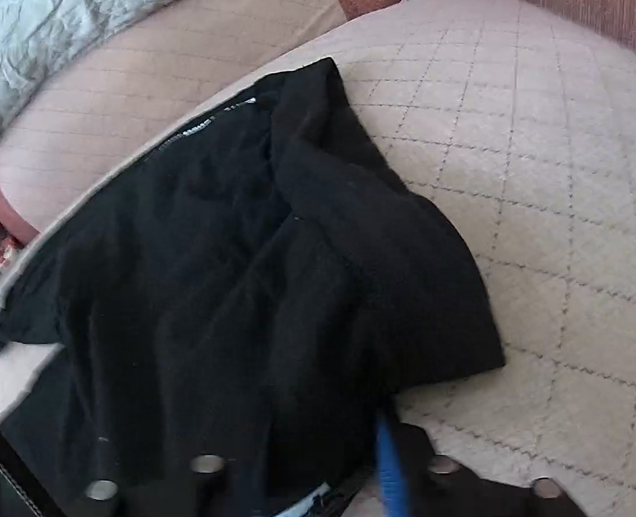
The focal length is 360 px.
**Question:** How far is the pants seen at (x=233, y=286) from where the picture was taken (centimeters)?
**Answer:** 17.5 cm

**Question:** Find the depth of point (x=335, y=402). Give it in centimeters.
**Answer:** 10.9 cm

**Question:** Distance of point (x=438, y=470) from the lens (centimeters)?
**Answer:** 6.9 cm

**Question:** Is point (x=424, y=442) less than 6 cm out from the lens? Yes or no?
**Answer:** No

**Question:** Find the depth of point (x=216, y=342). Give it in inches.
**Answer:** 6.2 in

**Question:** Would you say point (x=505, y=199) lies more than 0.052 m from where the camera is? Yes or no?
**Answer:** Yes

